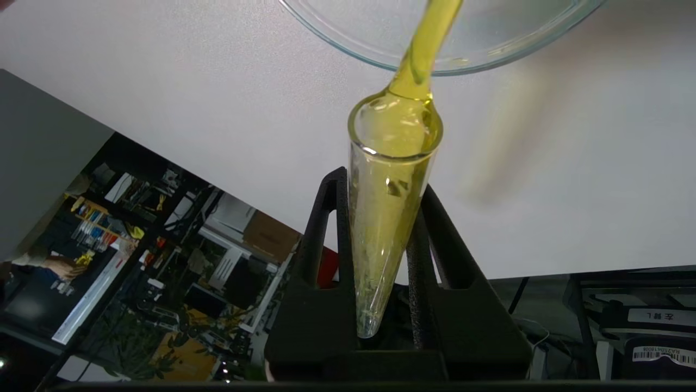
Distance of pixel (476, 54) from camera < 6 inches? Yes
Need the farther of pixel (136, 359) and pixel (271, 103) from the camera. Pixel (136, 359)
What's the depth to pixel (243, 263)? 111.6 inches
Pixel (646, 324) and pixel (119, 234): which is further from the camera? Pixel (119, 234)
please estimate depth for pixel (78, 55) 11.6 inches
